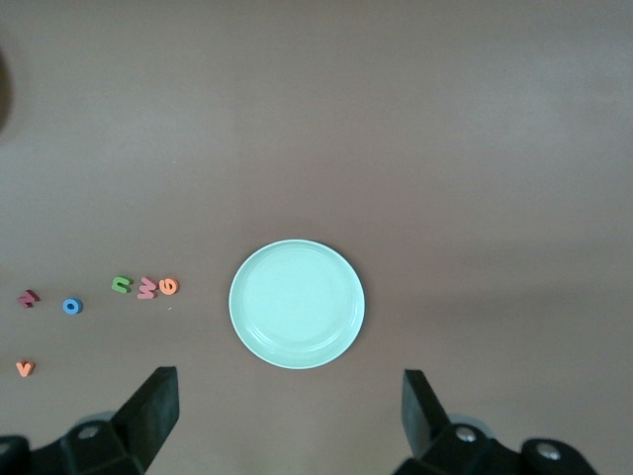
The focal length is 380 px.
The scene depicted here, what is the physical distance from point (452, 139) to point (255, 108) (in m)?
0.279

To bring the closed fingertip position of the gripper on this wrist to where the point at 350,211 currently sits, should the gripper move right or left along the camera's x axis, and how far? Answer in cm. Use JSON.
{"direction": "right", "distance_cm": 5.7}

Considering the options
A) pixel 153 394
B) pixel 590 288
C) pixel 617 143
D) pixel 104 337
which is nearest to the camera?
pixel 153 394

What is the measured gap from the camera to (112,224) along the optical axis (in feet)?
1.881

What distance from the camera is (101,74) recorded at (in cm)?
53.6

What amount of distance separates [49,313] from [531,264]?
0.746 metres

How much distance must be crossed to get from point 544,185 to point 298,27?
0.408 meters

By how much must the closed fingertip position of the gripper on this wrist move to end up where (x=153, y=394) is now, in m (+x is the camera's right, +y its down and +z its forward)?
(-0.044, -0.008, -0.037)

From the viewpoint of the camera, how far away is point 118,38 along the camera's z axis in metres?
0.526

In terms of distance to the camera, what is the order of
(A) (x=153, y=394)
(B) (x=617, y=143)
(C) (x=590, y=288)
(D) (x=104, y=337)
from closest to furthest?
(A) (x=153, y=394), (B) (x=617, y=143), (C) (x=590, y=288), (D) (x=104, y=337)

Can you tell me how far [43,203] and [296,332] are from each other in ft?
1.410

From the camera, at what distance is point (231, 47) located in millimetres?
523

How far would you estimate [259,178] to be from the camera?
0.553m

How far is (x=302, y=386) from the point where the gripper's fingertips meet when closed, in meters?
0.478

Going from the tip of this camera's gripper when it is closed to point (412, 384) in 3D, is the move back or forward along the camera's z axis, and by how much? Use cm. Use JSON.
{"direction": "back", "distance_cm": 3.1}

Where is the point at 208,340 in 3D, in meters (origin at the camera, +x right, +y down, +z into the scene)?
(-0.174, 0.160, 0.601)

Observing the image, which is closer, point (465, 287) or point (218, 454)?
point (465, 287)

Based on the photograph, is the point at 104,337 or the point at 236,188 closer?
the point at 236,188

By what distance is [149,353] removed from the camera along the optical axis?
60.9 centimetres

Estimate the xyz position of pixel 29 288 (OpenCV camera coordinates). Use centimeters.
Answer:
(-45.6, 7.8, 59.6)

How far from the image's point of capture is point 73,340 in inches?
23.99

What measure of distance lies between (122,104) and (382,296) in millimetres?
469

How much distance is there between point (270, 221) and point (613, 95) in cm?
50.3

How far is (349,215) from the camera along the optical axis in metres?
0.557

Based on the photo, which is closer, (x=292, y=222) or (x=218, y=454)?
(x=292, y=222)

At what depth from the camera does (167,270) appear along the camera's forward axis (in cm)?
58.3

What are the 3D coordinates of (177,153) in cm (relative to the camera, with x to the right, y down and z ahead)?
(-20.4, -12.3, 55.1)
